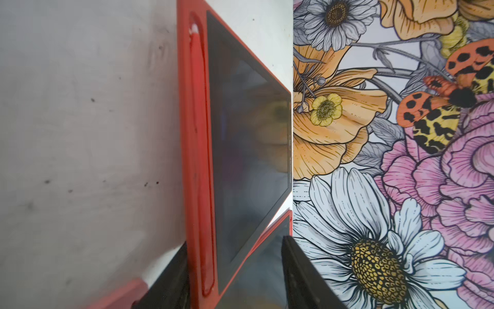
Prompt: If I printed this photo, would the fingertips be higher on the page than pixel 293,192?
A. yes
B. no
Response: B

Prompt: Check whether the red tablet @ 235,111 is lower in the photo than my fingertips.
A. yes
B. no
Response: B

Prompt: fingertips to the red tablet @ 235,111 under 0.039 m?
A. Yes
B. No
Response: B

